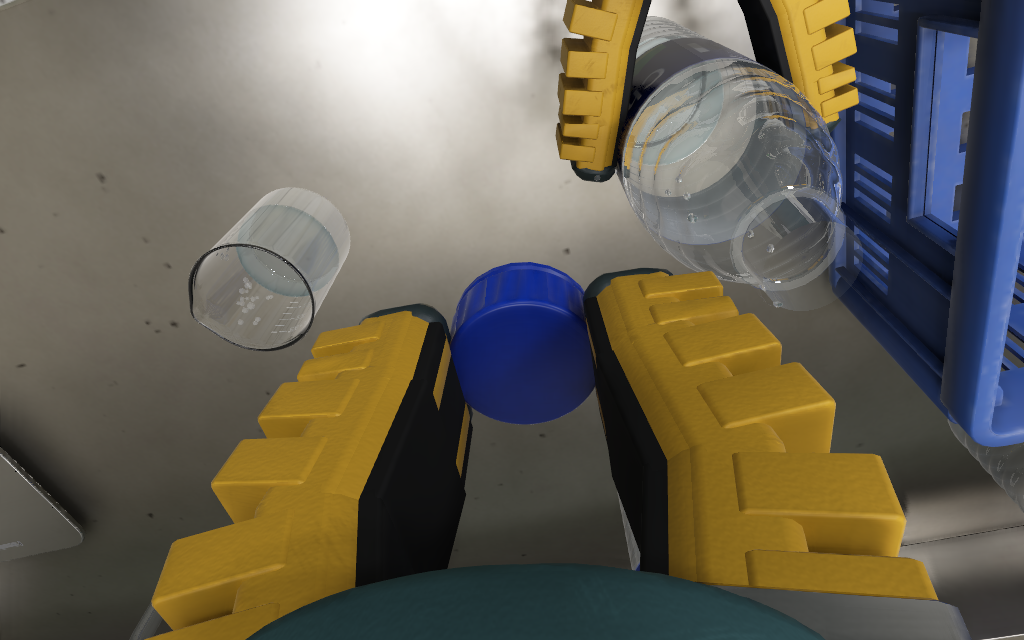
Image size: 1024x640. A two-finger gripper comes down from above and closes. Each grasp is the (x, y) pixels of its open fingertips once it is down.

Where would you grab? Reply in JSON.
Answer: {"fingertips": [[201, 231], [333, 317]]}

